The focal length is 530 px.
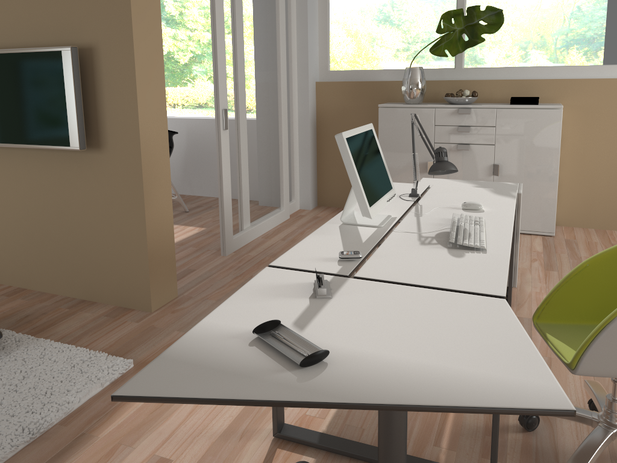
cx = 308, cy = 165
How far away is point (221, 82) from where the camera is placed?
390 cm

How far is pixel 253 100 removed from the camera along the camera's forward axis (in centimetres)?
442

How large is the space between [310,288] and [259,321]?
0.87ft

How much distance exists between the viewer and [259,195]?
15.1ft

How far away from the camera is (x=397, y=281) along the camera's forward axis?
173cm

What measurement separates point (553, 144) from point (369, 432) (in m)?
3.12

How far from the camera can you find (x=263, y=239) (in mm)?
4496

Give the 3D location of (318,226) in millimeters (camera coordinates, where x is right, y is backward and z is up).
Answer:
(91, -4866, -555)

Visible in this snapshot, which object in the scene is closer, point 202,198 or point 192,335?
point 192,335

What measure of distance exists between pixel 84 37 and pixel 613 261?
2.81 metres

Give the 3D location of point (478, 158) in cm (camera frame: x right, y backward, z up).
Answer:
(147, -457, 6)

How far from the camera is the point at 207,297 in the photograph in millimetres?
3329

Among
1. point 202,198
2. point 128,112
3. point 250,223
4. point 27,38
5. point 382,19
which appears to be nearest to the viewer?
point 128,112

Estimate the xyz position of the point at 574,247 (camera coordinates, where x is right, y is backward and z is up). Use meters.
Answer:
(2.09, -4.17, -0.64)

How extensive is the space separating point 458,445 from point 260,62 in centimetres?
331

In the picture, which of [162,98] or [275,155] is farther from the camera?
[275,155]

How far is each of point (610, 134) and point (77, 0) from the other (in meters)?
4.20

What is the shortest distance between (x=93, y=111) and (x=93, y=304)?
118 cm

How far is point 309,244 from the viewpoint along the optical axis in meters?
2.13

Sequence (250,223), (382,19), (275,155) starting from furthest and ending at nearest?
1. (382,19)
2. (275,155)
3. (250,223)

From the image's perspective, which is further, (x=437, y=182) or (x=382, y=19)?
(x=382, y=19)

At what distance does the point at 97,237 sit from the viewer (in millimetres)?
3196

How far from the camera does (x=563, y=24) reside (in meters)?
4.59
